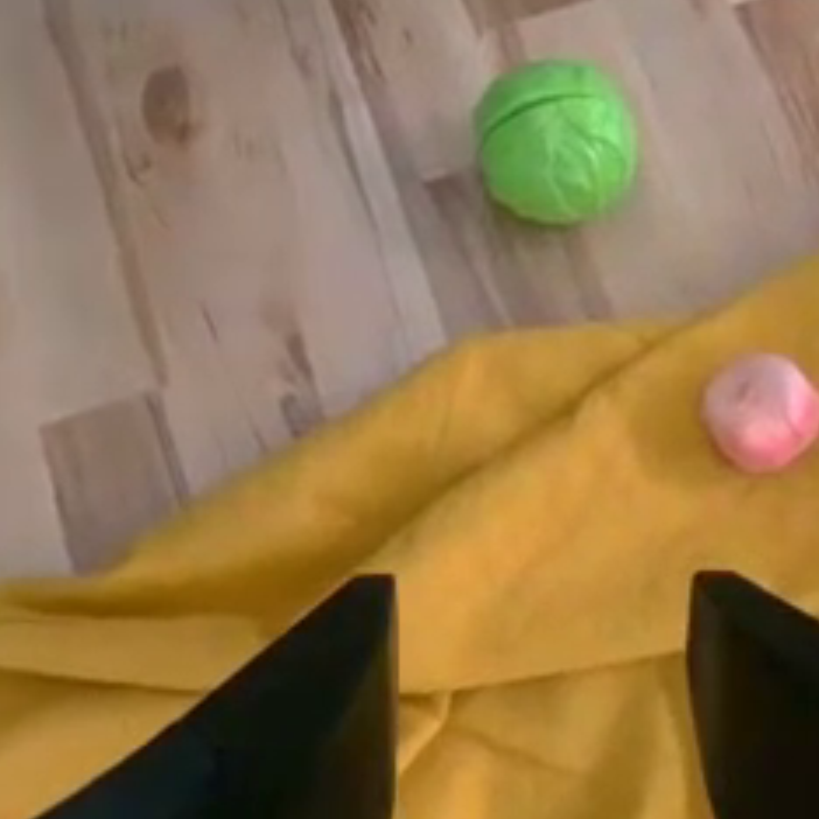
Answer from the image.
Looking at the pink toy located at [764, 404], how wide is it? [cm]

Approximately 3.1 centimetres

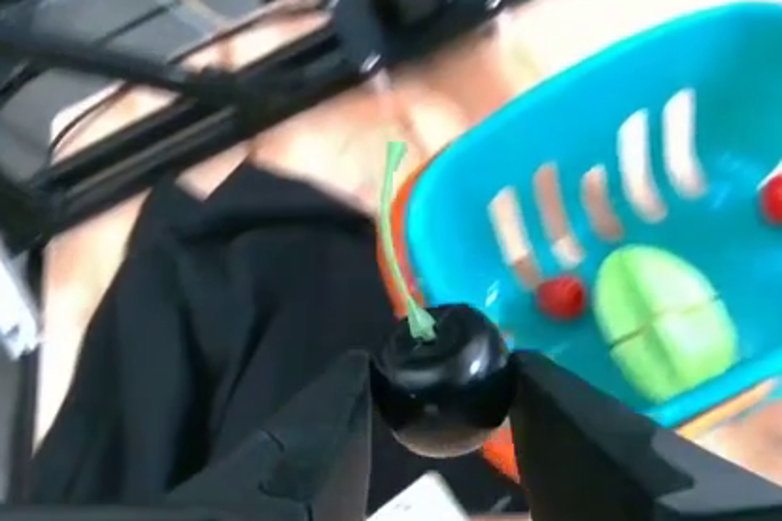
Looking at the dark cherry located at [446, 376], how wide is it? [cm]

Approximately 2.3 centimetres

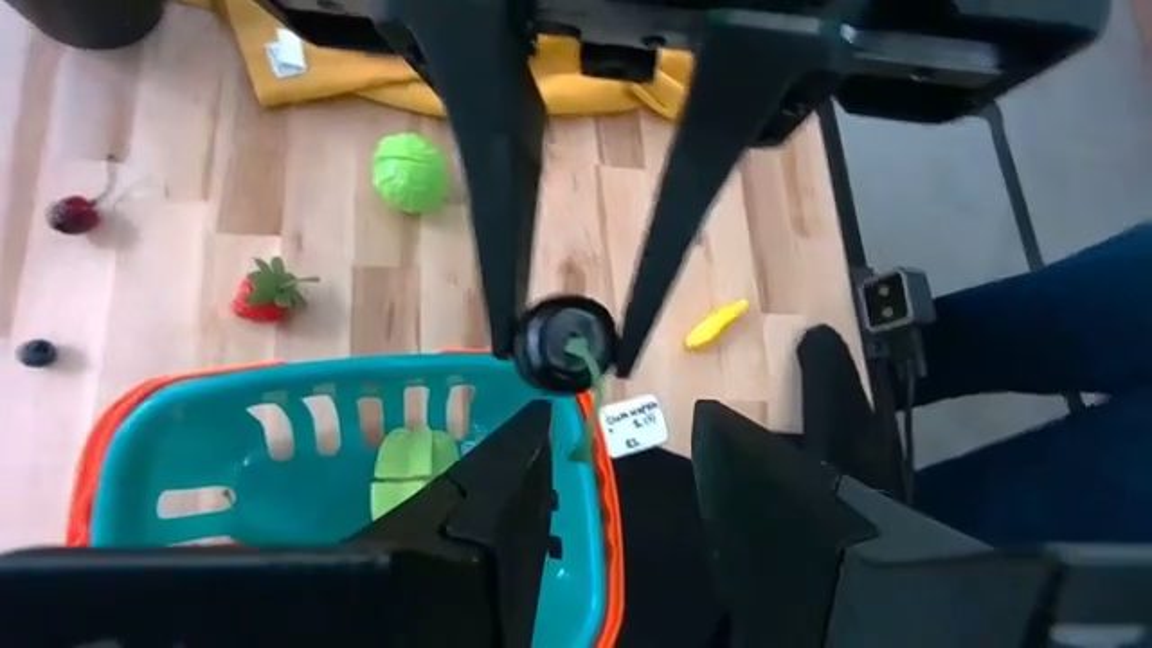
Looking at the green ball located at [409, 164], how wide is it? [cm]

Approximately 4.8 centimetres

